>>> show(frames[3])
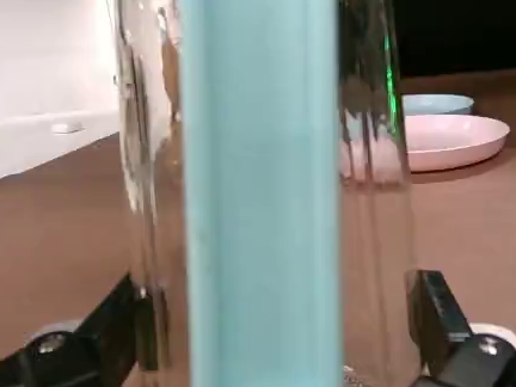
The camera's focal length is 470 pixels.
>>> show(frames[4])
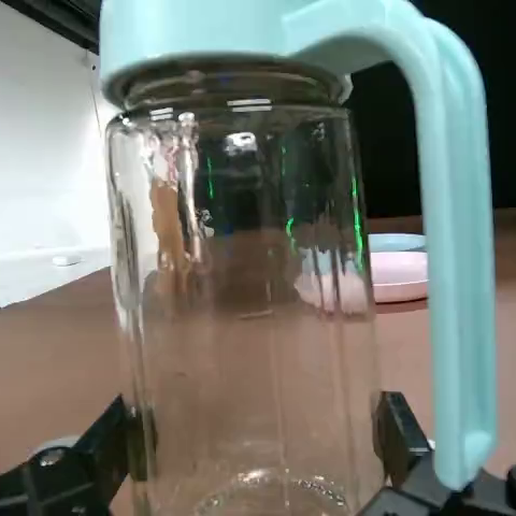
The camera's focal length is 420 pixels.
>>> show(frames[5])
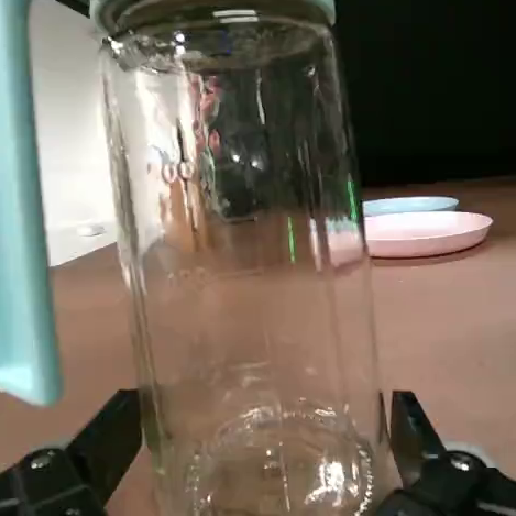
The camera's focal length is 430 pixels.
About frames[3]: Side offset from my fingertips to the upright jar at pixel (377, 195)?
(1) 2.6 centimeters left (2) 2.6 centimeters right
2

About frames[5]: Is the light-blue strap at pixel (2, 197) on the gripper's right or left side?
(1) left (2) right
1

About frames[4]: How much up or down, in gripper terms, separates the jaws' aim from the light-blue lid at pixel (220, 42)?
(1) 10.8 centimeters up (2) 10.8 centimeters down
1

